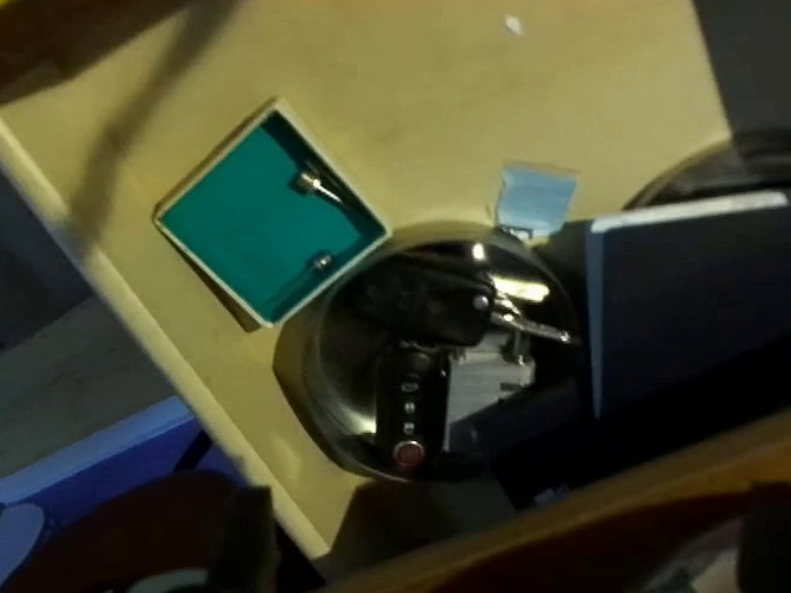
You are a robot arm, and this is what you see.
**Looking at the picture, what's the actual width of the teal box? Answer in meters. Leave out the unit.**
0.073

